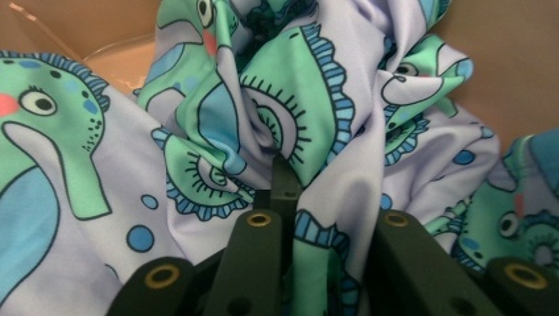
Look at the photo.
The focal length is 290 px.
Query: what depth is the patterned cloth at column 315, row 99 at
Tell me briefly.
Result: Around 7.7 cm.
Query: How far off is the spot at column 433, row 174 from whoever took this picture? Tell me briefly.
Result: Around 10.3 cm.
Query: Distance from camera to the spot at column 263, row 73: does it exceed 4 cm? Yes or no?
Result: yes
Query: Quick sanity check: the spot at column 136, row 80 more than 9 cm out from the camera? Yes or no?
Result: yes
Query: Estimate the true distance between the spot at column 388, row 17 and the spot at column 433, row 174. Tell me briefly.
Result: Straight line: 5.7 cm.
